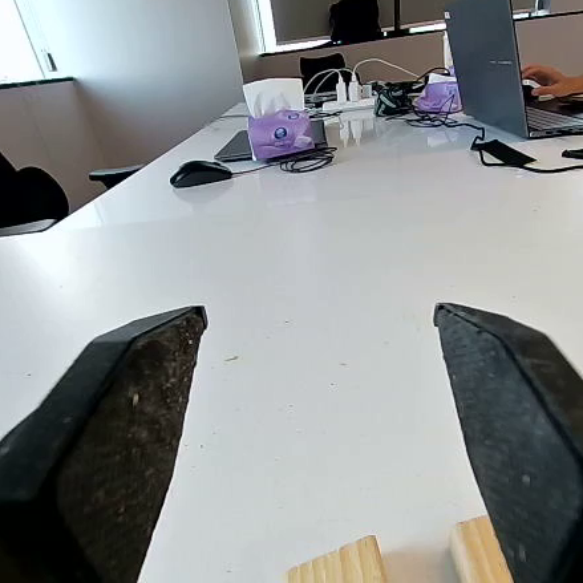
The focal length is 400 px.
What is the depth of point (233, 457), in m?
0.212
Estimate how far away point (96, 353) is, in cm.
6.8
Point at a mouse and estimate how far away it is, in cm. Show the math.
Position in the image: (199, 175)
Edge pixels: (172, 177), (227, 168)
Apparent size = √((227 - 172)² + (177 - 168)²) = 56 px
Real size ≈ 10.0 cm
Distance = focal length · real size / apparent size = 400 · 10.0 / 56 = 71.4 cm
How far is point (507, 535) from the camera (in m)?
0.067
